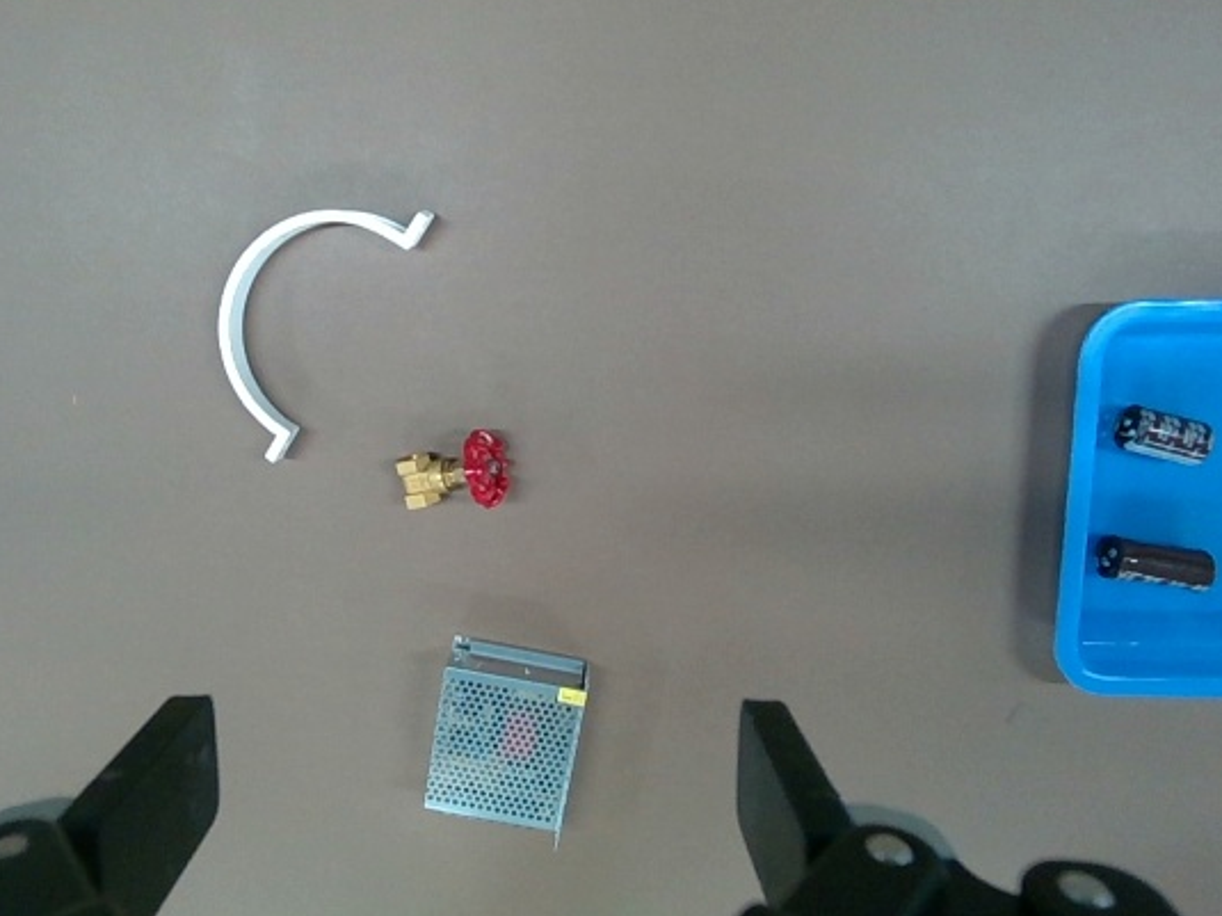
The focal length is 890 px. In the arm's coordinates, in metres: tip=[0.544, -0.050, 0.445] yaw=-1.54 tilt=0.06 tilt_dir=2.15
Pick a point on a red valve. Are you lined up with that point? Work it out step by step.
Red valve: at (487, 467)
Where the gripper would land: (553, 424)
Error right in the picture ≈ -0.043 m
Error up in the picture ≈ -0.023 m
Picture right, in the arm's axes = (cos(yaw), sin(yaw)) = (cos(-1.54), sin(-1.54)) = (0.031, -1.000)
Picture up, in the arm's axes = (-sin(yaw), cos(yaw)) = (1.000, 0.031)
Move = error right * picture right + error up * picture up = -0.043 * (0.031, -1.000) + (-0.023) * (1.000, 0.031) = (-0.024, 0.042) m
Target = tip + move = (0.544, -0.050) + (-0.024, 0.042) = (0.520, -0.008) m
Distance to move = sqrt((-0.024)^2 + 0.042^2) = 0.048 m
Lined up (within 0.02 m)? 0.048 >= 0.02, so no
